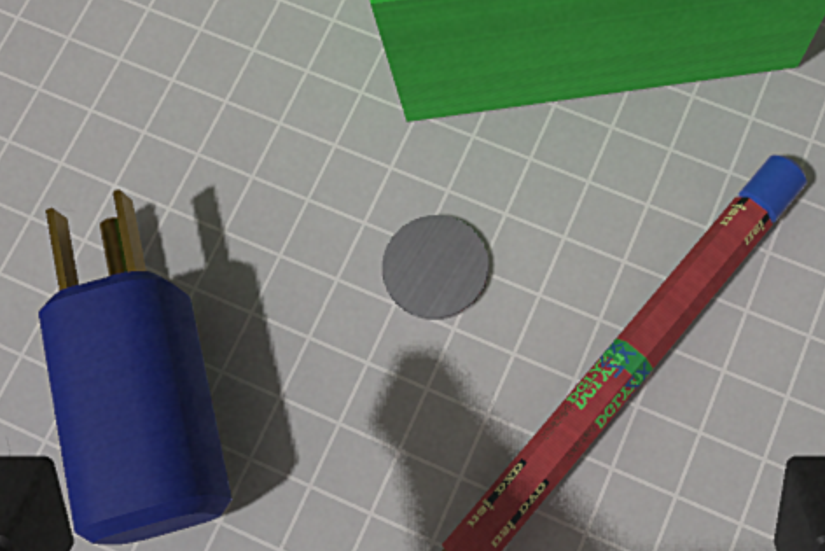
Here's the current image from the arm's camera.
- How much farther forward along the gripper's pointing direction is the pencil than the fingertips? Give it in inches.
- roughly 2.3 inches
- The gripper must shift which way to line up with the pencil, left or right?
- right
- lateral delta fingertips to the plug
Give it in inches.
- left by 2.1 inches
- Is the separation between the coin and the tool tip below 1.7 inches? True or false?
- false
